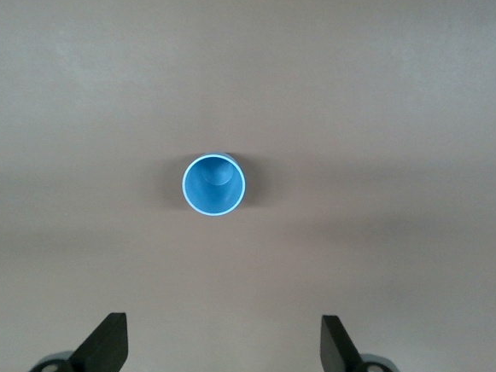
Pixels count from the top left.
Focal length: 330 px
Operator: Please tell me the depth of the light-blue cup @ column 213, row 181 as seen from the camera.
Robot: 20.5 inches
Operator: Left or right: where is the light-blue cup @ column 213, row 181 relative to the jaws?
Robot: left
Operator: Which one, up or down in the camera frame, makes the tool point straight at the light-blue cup @ column 213, row 181?
Robot: up
